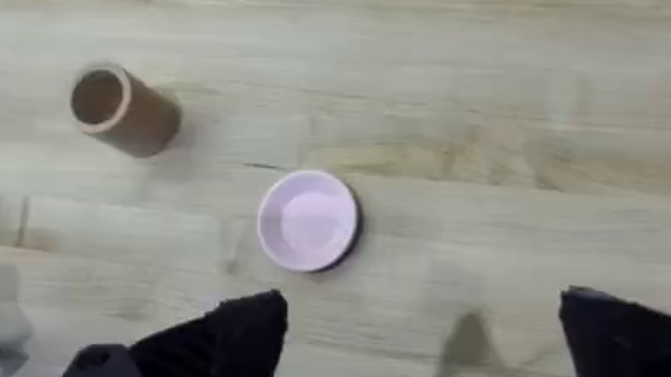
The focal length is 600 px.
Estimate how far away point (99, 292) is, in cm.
49.5
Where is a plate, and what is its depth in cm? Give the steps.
Location: (310, 219)
Opposite edges: (258, 221), (361, 221)
Size in the image = 361 - 258 = 103 px
Physical size ≈ 8.3 cm
Depth = focal length × physical size / size in the image = 600 × 8.3 / 103 = 48.3 cm
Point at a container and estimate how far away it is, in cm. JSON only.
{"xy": [124, 111], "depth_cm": 44.9}
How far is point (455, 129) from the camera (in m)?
0.459
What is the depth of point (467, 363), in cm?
43.2
